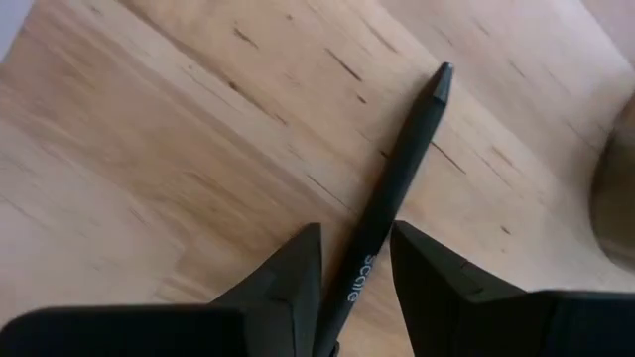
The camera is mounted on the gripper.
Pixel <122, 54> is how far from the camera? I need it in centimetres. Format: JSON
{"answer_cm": 9.0}
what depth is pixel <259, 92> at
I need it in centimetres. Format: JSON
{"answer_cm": 9.8}
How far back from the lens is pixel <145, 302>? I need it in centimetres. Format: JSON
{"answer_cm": 10.8}
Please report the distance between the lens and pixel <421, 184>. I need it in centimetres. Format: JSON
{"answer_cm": 11.3}
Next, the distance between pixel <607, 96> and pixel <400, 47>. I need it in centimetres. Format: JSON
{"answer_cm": 8.2}
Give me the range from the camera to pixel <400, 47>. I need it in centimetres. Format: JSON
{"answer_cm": 10.1}
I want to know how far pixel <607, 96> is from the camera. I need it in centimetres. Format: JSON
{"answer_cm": 11.6}
